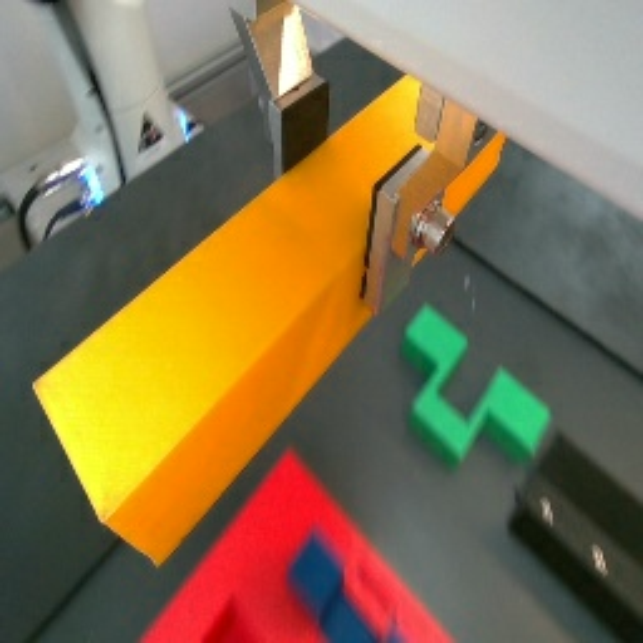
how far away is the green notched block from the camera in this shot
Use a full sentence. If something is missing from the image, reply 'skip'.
From the lens, the green notched block is about 40.7 centimeters away.
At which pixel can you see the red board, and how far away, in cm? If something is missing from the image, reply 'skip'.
column 227, row 591, 31.2 centimeters
